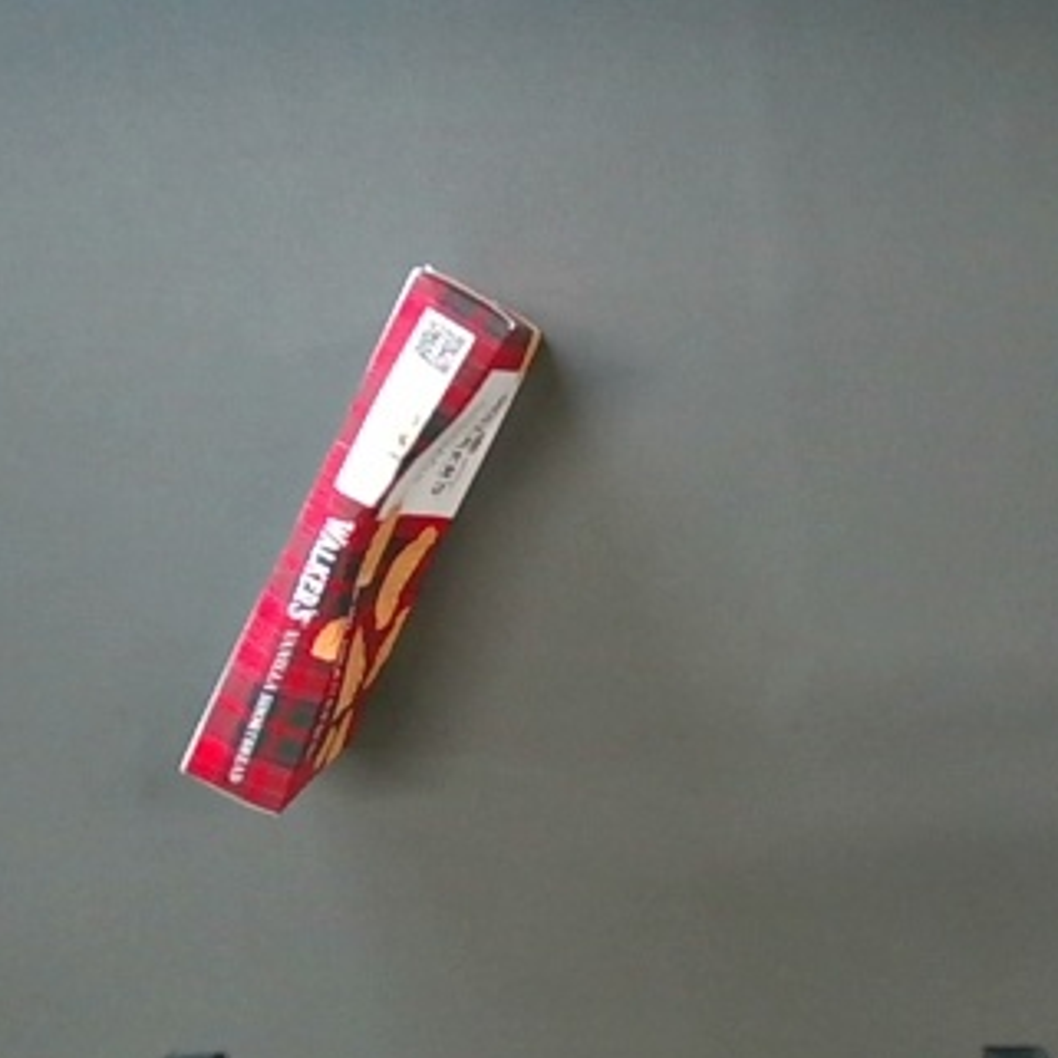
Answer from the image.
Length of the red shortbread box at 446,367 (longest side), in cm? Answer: Approximately 21.1 cm
